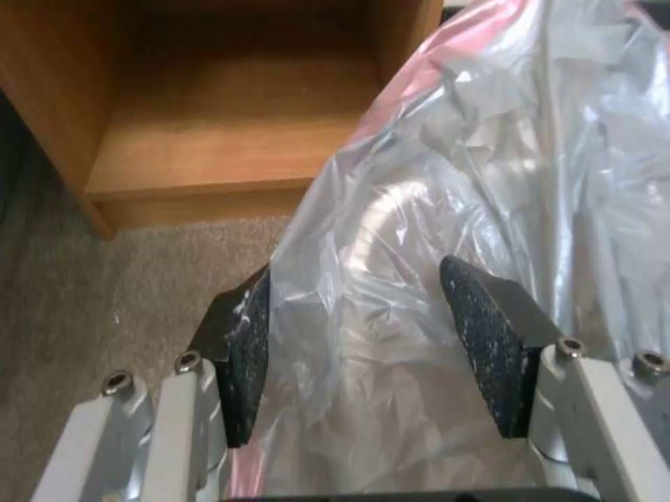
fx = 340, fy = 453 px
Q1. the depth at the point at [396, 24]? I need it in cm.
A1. 42.2

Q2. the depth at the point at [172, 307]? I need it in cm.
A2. 40.8

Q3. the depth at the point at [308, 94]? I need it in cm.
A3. 48.0

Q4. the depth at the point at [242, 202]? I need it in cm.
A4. 44.3

